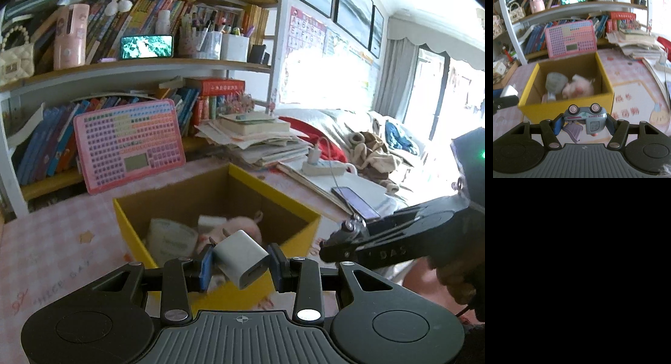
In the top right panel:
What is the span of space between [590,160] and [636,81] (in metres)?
0.430

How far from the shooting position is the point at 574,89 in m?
0.315

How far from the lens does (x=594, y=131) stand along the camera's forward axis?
12.0 centimetres

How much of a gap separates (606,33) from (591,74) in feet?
1.356

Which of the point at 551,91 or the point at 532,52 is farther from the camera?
the point at 532,52

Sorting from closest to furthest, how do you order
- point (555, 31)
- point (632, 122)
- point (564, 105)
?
1. point (564, 105)
2. point (632, 122)
3. point (555, 31)

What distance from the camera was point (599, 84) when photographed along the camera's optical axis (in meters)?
0.356

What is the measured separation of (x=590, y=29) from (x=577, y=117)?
626mm

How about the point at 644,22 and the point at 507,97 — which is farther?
the point at 644,22

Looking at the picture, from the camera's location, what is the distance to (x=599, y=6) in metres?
0.552

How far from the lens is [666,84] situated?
1.101ft

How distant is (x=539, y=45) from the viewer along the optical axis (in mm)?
668

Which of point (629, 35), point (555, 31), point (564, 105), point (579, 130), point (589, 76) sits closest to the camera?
point (579, 130)

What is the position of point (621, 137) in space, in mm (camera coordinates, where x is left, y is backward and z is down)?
(-27, -61, 34)

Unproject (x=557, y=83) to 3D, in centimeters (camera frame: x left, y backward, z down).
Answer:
(8.5, -35.9, -1.9)

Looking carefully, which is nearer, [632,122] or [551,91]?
[632,122]

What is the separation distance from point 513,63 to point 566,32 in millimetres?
453

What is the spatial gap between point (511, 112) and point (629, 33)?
2.426ft

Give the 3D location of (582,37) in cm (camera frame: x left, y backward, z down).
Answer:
(-0.1, -60.0, -32.8)

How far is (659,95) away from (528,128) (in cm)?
43.6

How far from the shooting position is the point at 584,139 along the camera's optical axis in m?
0.266

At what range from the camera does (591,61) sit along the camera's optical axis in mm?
390

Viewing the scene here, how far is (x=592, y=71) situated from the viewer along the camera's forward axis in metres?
0.425
